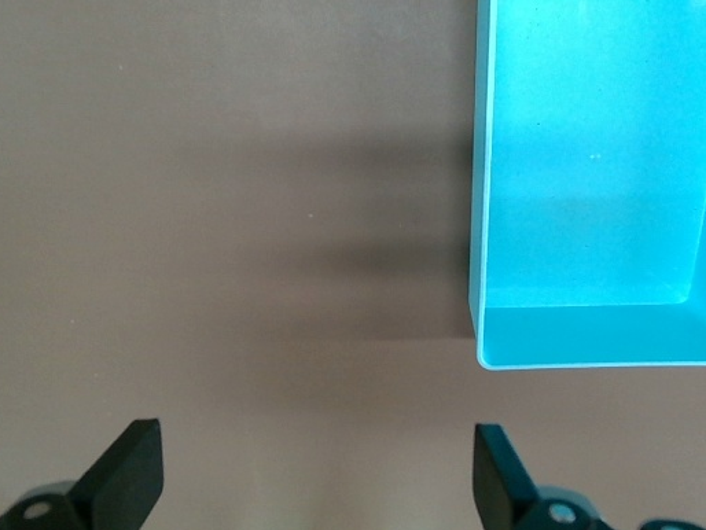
Comparing the surface at x=605, y=330 and the surface at x=426, y=523, the smaller distance from the camera belongs to the surface at x=605, y=330.
The camera is separated from the surface at x=539, y=379 by 57 cm.
The distance from the camera to the surface at x=100, y=426 is 61 cm.
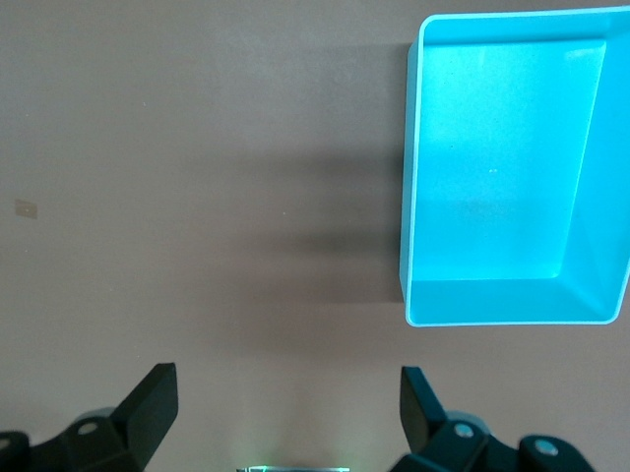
Comparing the surface at x=258, y=398 and the surface at x=463, y=245, the smaller distance from the camera belongs to the surface at x=463, y=245.
The camera is separated from the surface at x=79, y=239 by 53 cm.
The distance from the camera to the surface at x=124, y=262 is 54 cm.
